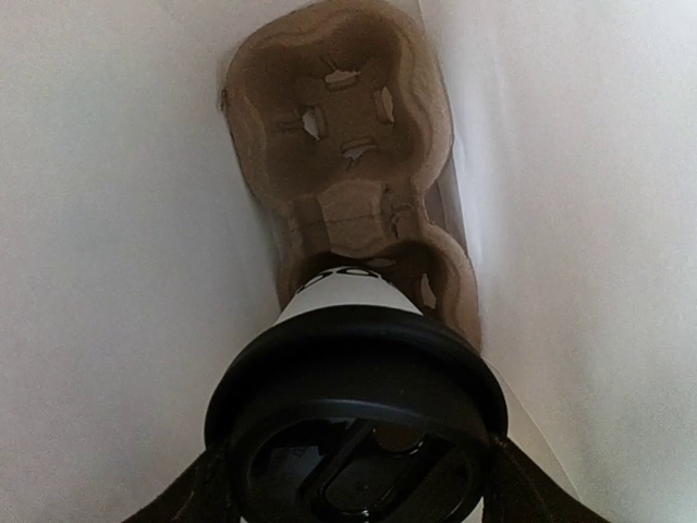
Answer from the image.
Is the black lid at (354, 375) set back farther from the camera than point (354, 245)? no
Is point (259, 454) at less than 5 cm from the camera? no
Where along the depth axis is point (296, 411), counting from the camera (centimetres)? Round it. Roughly 7 cm.
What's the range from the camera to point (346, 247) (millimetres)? The camera is 220 mm from point (346, 247).
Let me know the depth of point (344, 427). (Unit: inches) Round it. I'd say 3 in.
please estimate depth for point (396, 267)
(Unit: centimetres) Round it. It's roughly 23 cm from the lens.
